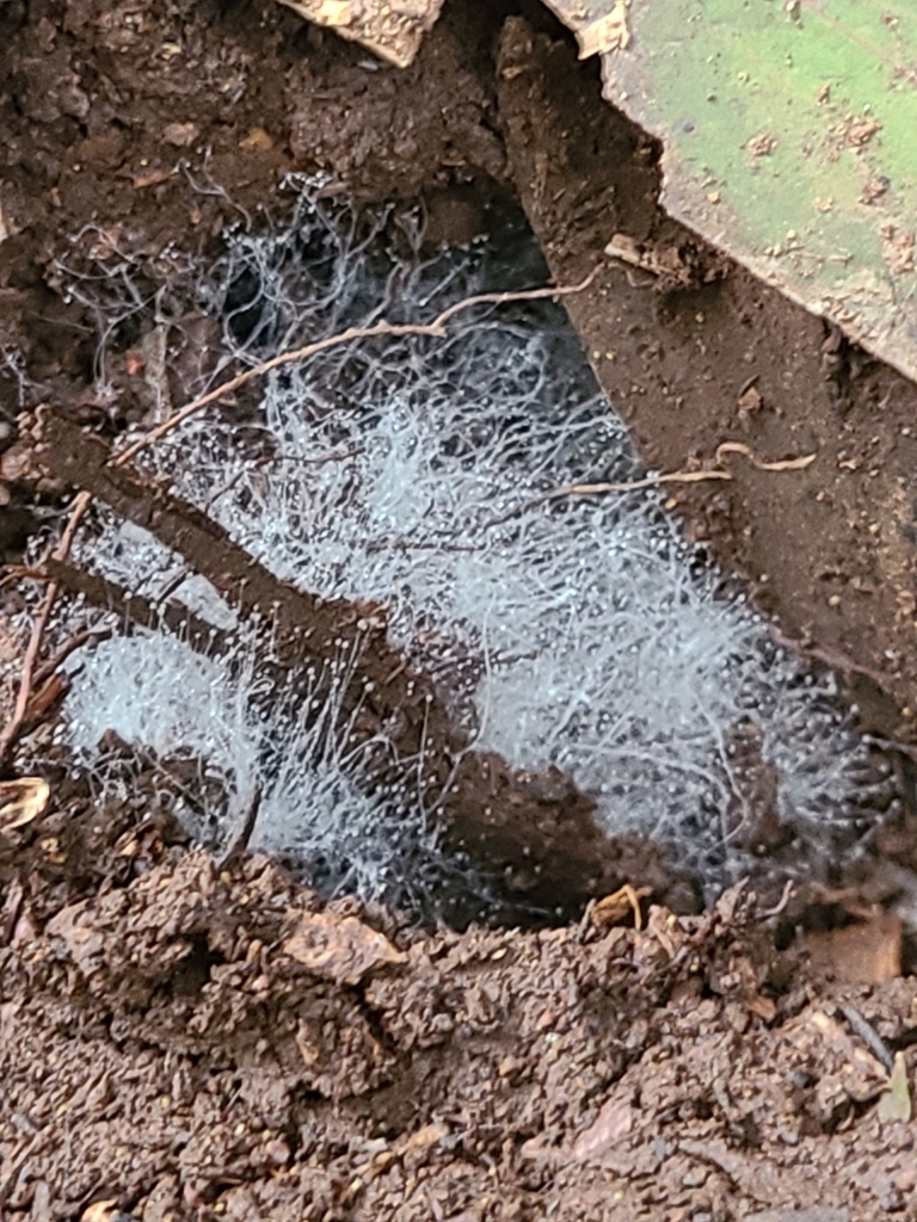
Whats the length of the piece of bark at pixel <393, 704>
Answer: Approx. 87 mm
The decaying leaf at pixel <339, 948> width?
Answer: Approx. 6 mm
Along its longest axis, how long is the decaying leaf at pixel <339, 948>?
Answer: Approx. 12 mm
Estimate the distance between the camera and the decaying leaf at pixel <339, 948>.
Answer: Approx. 179 mm
